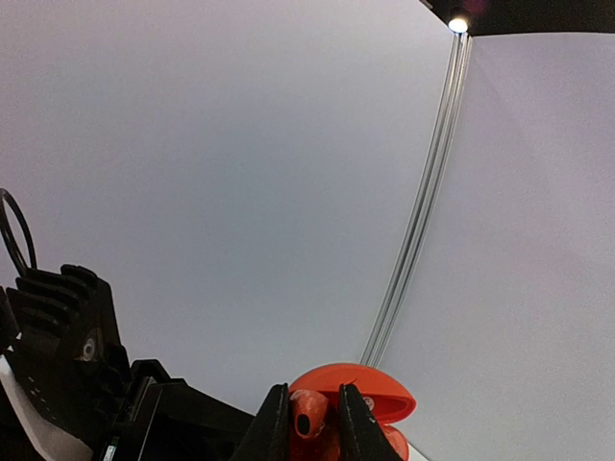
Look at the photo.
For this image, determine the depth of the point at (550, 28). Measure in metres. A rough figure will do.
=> Roughly 1.59 metres from the viewpoint.
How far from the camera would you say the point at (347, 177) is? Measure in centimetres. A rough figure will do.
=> Estimated at 58 centimetres.
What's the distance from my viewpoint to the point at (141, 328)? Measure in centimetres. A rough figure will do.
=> It's 45 centimetres away.
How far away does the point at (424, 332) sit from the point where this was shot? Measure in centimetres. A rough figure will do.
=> It's 66 centimetres away.
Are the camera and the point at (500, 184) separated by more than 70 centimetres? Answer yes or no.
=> No
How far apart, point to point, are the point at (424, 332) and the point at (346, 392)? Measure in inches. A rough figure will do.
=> It's about 25 inches.
